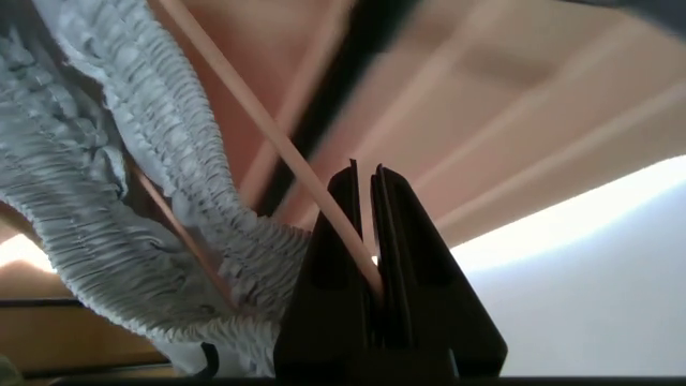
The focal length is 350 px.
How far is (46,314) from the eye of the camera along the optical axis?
0.856 m
